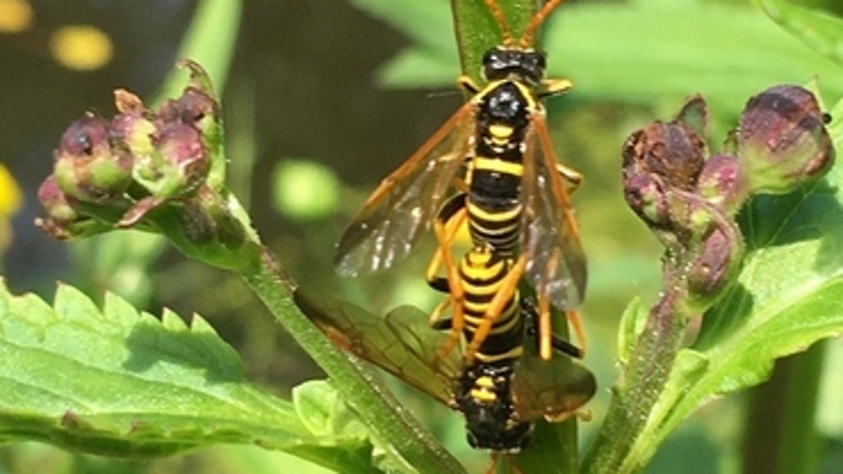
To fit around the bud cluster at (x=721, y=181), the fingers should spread 1.0 centimetres.
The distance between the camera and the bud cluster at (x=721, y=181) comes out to 12.8 centimetres.
